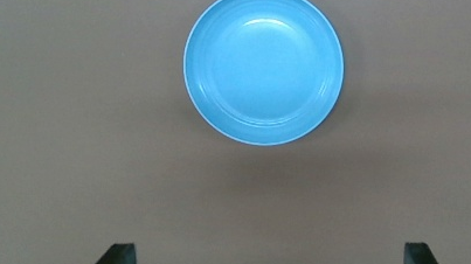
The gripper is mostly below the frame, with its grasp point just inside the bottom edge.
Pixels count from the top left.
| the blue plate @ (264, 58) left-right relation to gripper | left |
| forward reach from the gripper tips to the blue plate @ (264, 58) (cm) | 42 |
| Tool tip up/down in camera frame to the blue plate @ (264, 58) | up |
